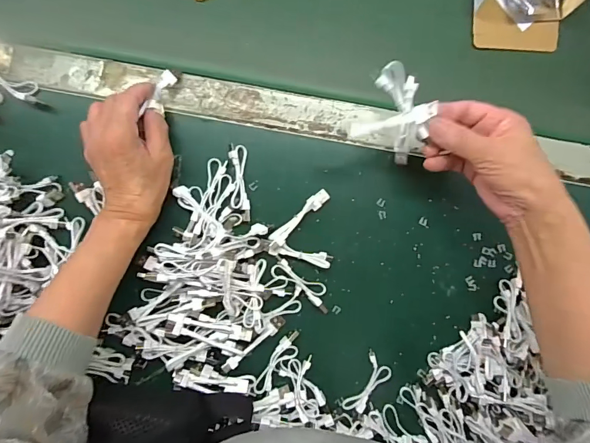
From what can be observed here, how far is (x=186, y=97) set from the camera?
417 millimetres

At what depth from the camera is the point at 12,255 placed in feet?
1.241

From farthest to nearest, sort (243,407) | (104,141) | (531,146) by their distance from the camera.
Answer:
(243,407) > (104,141) > (531,146)

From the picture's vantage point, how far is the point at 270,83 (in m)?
0.444

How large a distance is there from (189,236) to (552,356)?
0.344 m

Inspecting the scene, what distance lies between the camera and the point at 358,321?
1.386 ft

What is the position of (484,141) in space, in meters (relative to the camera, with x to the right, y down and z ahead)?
(0.157, -0.066, 0.326)

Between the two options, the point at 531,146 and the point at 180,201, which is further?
the point at 180,201

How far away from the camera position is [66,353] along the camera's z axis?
0.317m

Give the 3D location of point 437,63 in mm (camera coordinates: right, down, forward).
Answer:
(167, -186, 462)

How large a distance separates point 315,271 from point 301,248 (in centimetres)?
3.0

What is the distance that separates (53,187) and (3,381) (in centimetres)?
19.3

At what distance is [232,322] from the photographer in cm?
40.1

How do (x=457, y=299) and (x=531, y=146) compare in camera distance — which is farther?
(x=457, y=299)

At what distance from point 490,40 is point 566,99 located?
11.0 centimetres

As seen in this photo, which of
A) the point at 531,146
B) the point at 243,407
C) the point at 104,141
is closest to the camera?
the point at 531,146

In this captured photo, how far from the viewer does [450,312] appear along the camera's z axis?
1.391 ft

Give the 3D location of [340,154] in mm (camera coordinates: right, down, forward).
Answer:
(48, -72, 419)

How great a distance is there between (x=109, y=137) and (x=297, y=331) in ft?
0.860

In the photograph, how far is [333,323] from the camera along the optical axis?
0.422 meters

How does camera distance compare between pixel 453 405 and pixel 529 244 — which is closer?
pixel 529 244

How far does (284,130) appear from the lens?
0.419 metres

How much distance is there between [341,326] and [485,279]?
16.3cm
